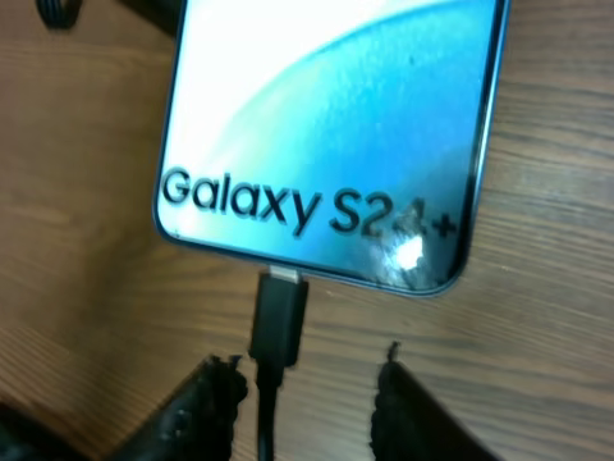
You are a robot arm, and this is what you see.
Taking 100 millimetres as the threshold, is the surface at x=479, y=99 beyond it from the camera? Yes or no? No.
Looking at this photo, what's the depth of the surface at x=308, y=421? Reply in plain English. About 288 millimetres.
Of the two, the surface at x=291, y=439 and the surface at x=173, y=151, which one is farther back? Reply in plain English. The surface at x=291, y=439 is the farther one.
Depth check: which is nearer the camera, the surface at x=305, y=206 or the surface at x=562, y=273? Reply in plain English. The surface at x=305, y=206 is closer to the camera.
From the camera, how far is the surface at x=385, y=396? Reply in plain English. It's roughly 87 millimetres from the lens.
How far apart are the surface at x=305, y=206 and the surface at x=479, y=99 in real space, point to point? Reply in plain English. roughly 40 millimetres
